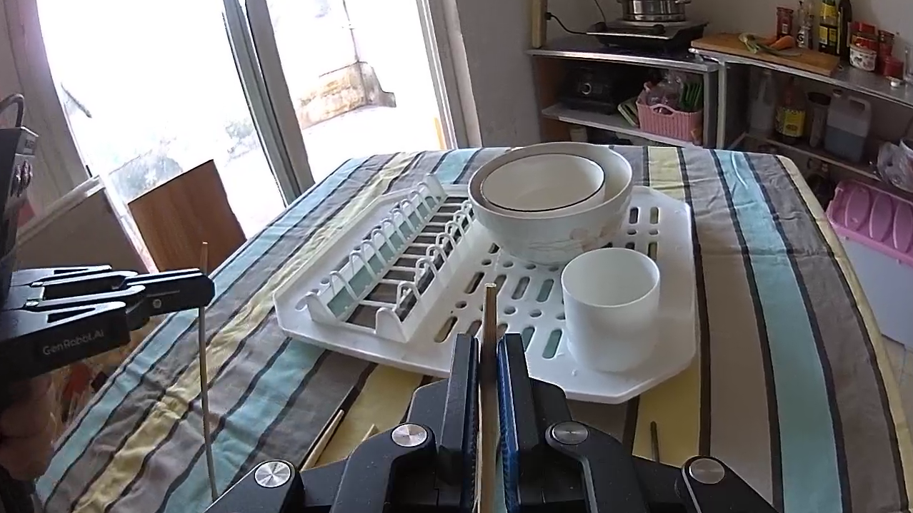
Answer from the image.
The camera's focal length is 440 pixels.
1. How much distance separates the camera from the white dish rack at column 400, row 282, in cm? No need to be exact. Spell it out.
Forty-three centimetres
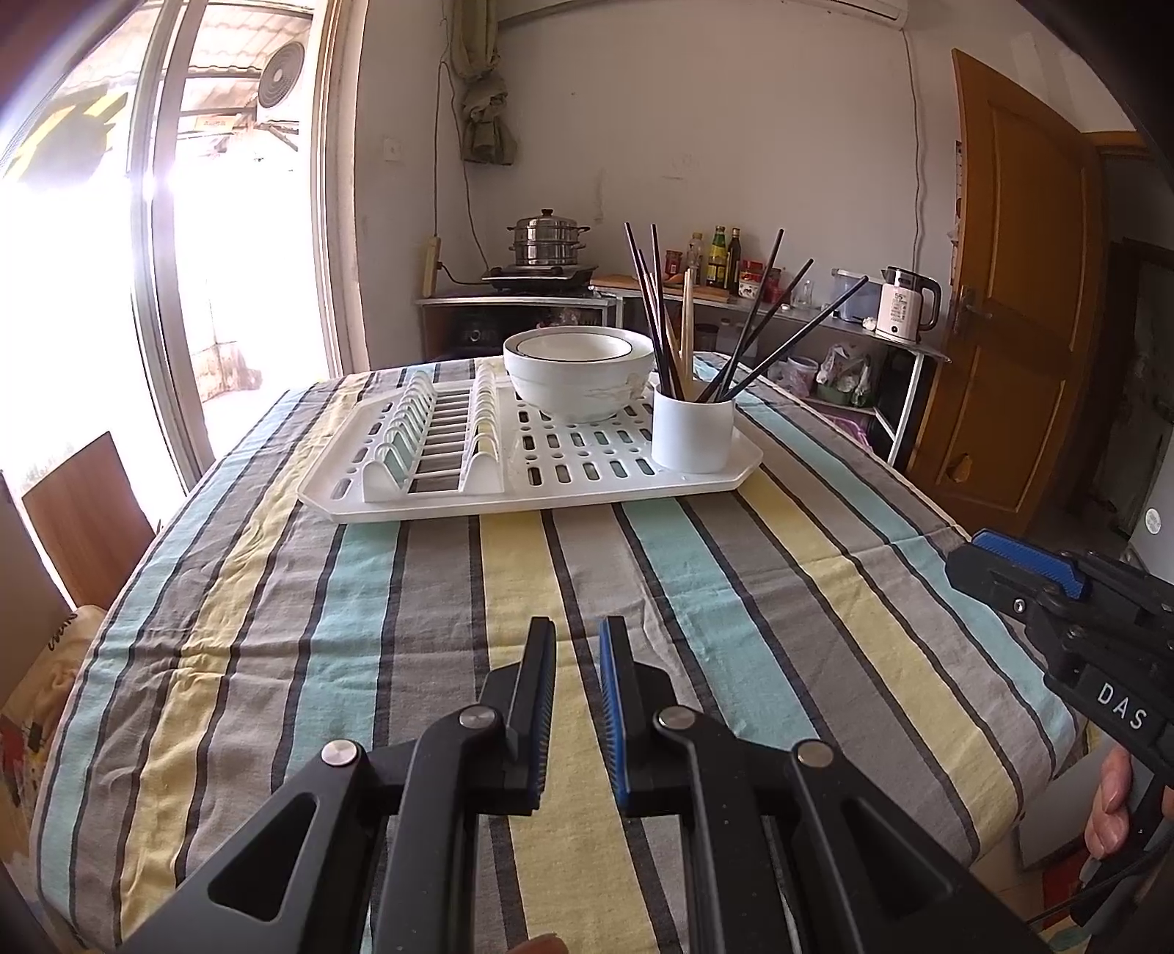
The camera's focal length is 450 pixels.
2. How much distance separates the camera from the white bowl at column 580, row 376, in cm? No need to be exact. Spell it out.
Thirty-nine centimetres
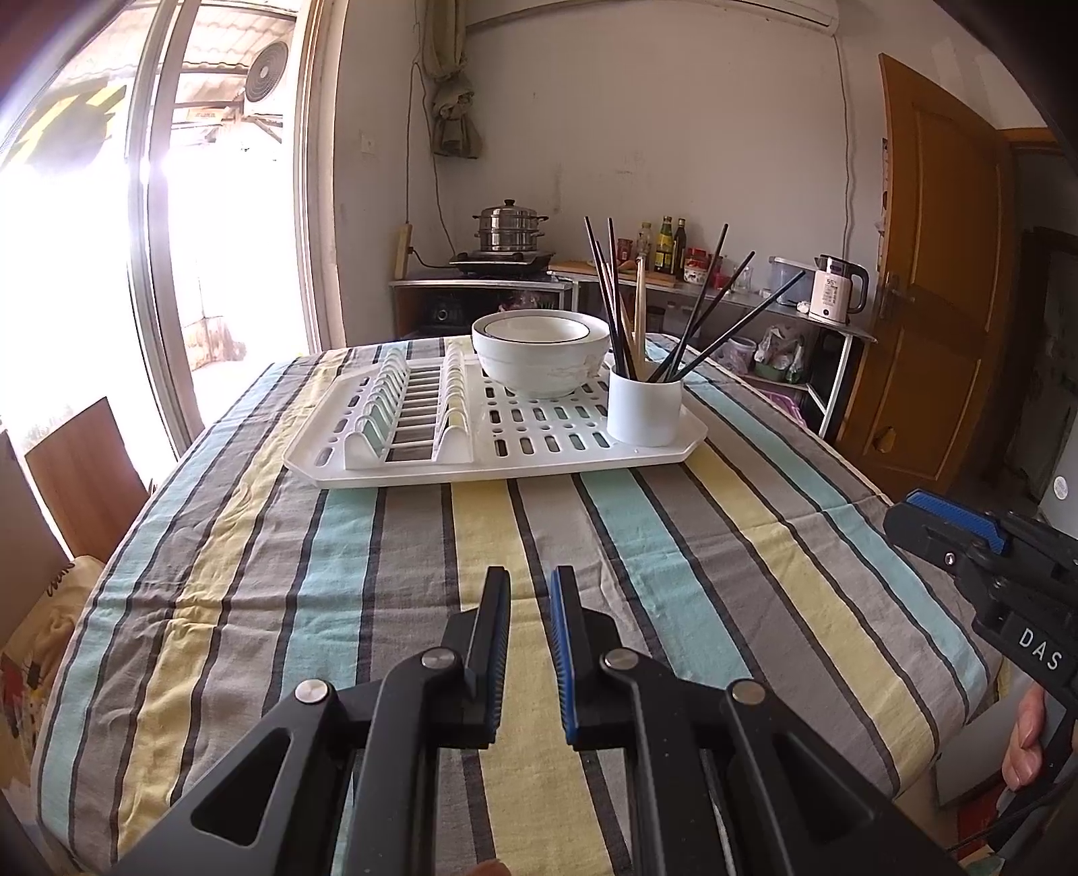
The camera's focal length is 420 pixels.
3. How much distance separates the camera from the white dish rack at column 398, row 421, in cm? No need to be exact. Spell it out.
Forty centimetres
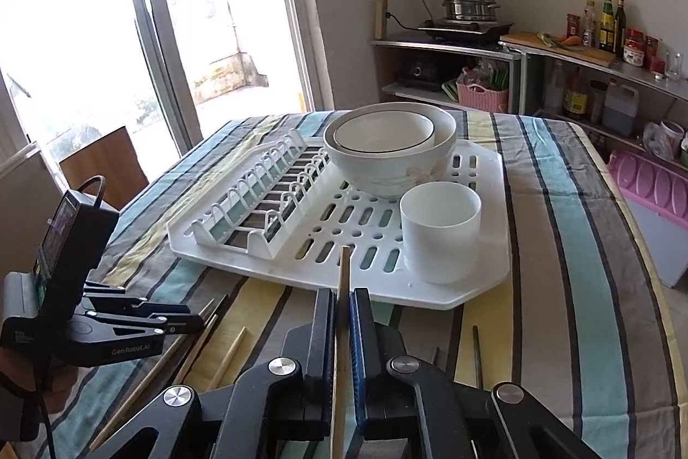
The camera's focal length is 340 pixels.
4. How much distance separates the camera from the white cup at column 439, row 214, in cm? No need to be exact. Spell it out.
Twenty-nine centimetres
